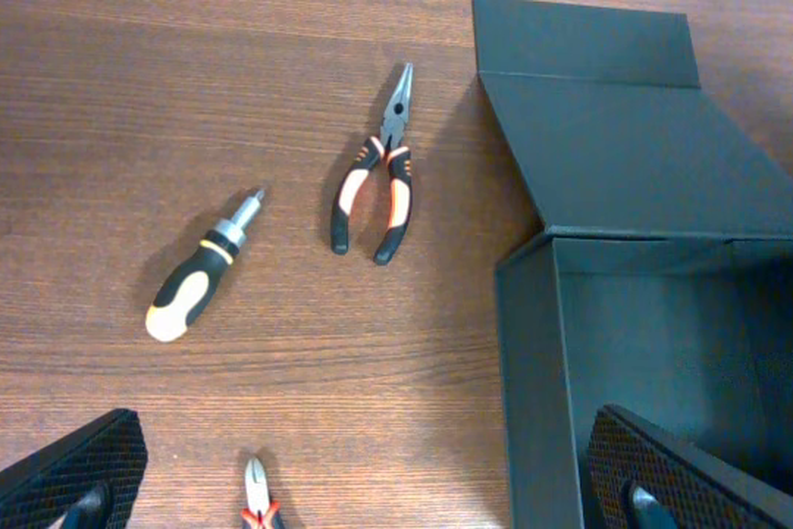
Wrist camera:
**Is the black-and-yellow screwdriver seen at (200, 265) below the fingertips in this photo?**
no

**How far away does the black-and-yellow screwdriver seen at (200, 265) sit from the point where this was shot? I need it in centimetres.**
30

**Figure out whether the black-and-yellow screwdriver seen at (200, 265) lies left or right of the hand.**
left

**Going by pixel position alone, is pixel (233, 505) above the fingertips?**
no

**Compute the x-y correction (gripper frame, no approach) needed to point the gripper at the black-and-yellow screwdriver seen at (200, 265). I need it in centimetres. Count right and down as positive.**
(-11, 6)

